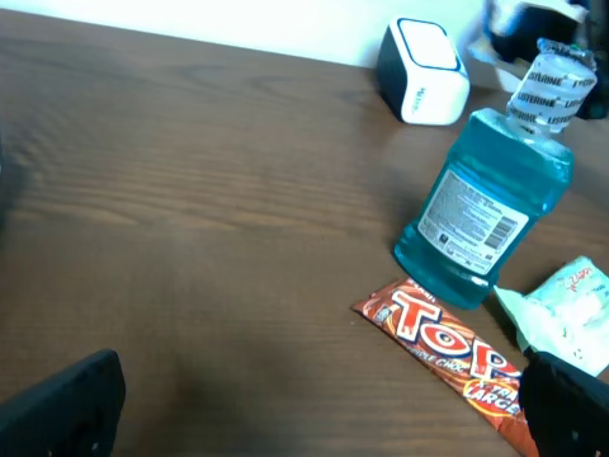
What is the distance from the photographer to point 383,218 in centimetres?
36.1

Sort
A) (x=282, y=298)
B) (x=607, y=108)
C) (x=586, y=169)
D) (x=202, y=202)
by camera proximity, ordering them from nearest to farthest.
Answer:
1. (x=282, y=298)
2. (x=202, y=202)
3. (x=607, y=108)
4. (x=586, y=169)

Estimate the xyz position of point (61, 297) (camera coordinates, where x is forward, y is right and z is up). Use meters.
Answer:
(0.249, -0.144, -0.041)

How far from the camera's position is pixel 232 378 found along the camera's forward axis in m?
0.23

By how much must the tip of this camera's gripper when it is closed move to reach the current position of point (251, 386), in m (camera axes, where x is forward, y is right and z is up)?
(0.137, -0.032, -0.055)

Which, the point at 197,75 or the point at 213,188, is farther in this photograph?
the point at 197,75

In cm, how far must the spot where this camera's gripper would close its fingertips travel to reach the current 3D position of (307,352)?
16.4

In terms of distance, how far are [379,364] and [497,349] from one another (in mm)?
91

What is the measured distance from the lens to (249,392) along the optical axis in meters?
0.23

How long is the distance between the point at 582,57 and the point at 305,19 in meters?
0.42

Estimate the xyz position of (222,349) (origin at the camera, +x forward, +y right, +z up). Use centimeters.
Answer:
(24.5, -4.8, -7.2)

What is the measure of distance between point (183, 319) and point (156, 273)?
40 mm

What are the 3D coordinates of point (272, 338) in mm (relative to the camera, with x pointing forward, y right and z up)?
(256, -20, -68)

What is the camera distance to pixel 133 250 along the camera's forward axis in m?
0.28

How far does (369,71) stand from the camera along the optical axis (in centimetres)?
59.1

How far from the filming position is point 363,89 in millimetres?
544

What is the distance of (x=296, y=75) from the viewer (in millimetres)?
531

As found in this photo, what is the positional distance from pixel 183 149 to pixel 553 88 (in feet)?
0.95

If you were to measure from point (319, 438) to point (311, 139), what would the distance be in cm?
29.5

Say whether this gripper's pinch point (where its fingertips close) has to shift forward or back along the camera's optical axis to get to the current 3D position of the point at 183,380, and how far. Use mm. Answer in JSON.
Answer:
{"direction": "forward", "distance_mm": 132}

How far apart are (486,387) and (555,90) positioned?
0.17 m

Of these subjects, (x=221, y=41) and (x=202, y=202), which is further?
(x=221, y=41)

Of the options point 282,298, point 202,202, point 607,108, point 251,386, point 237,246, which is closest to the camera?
point 251,386

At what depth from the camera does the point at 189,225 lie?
310mm

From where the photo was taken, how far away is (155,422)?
8.26 inches

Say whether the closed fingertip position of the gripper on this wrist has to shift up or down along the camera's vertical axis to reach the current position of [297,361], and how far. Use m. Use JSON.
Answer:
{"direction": "down", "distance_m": 0.046}

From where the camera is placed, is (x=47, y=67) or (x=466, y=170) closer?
(x=466, y=170)
